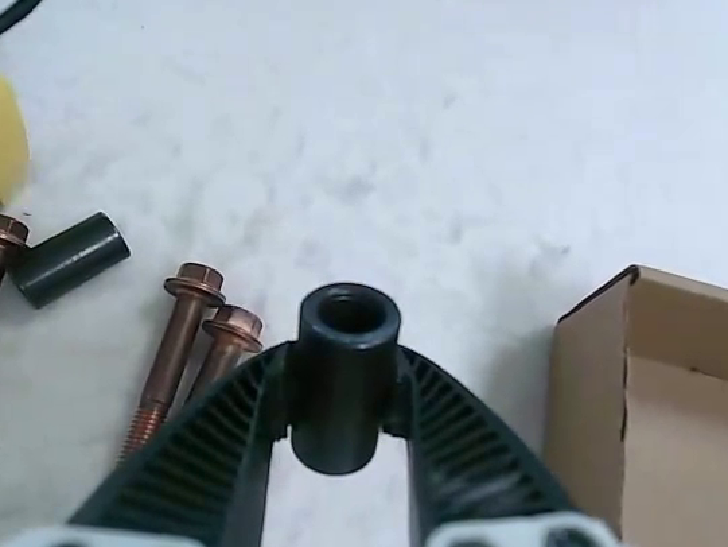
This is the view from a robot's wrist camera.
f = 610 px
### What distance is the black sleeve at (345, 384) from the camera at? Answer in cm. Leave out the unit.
12

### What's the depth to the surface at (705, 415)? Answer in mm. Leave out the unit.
217

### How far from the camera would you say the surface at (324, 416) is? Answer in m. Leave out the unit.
0.12

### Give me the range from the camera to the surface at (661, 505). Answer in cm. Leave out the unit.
20

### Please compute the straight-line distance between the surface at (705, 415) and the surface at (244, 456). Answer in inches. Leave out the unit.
7

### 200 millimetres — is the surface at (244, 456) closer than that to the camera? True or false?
true

